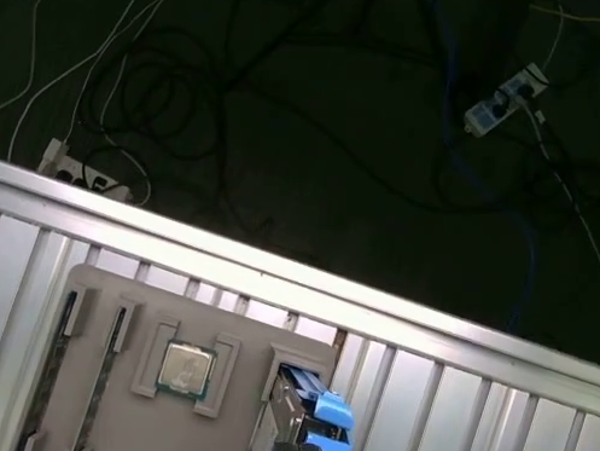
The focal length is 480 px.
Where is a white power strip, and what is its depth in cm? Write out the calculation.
Position in the image: (482, 119)
Edge pixels: (466, 131), (541, 73)
Span in the image = √((541 - 466)² + (131 - 73)²) = 95 px
Real span ≈ 24.5 cm
Depth = focal length · real span / span in the image = 480 · 24.5 / 95 = 123.8 cm
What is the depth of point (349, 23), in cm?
121.1
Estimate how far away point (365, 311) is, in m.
0.371
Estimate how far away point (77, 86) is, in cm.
120.3
